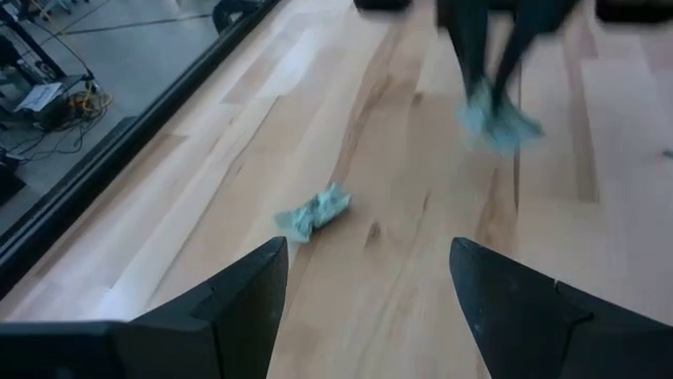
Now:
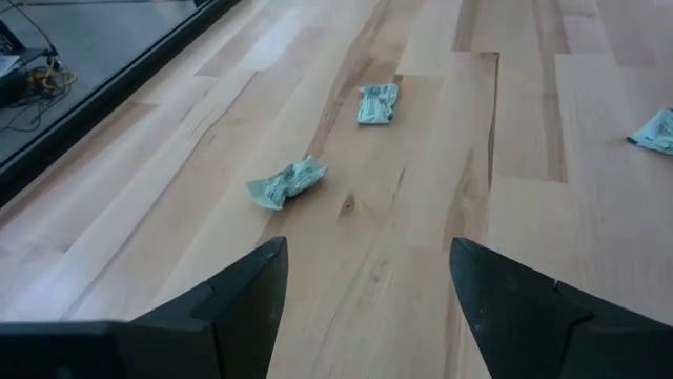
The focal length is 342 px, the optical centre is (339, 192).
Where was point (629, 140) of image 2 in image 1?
[665, 152]
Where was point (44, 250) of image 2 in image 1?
[95, 284]
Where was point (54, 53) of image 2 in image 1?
[91, 77]
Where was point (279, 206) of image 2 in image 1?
[306, 238]
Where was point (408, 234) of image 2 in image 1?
[435, 262]
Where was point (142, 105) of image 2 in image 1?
[174, 137]
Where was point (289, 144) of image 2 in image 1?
[314, 171]
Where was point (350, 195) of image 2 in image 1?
[375, 223]
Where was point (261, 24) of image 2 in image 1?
[280, 47]
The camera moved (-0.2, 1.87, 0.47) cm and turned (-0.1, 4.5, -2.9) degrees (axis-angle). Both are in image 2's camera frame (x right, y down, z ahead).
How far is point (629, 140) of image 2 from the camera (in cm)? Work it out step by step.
Match in image 1: (665, 152)
Lens distortion: small
With the camera's turn undone = (665, 152) rotated by (0.1, -4.5, 2.9) degrees = (619, 169)
Disparity in y = 169 − 140 = 29 px
Pixels from centre = 169 − 192 = -23 px
Depth = (focal length × move down − pixels from centre × move ahead) / disparity = (342 × 1.87 − (-23) × 0.47) / 29 = (639.54 − (-10.81)) / 29 = 650.35 / 29 = 22.4 cm
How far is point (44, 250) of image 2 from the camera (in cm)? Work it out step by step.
Match in image 1: (95, 284)
Lens distortion: small
With the camera's turn undone = (95, 284) rotated by (0.1, -4.5, 2.9) degrees = (47, 275)
Disparity in y = 275 − 250 = 25 px
Pixels from centre = 275 − 192 = 83 px
Depth = (focal length × move down − pixels from centre × move ahead) / disparity = (342 × 1.87 − 83 × 0.47) / 25 = (639.54 − 39.01) / 25 = 600.53 / 25 = 24.0 cm
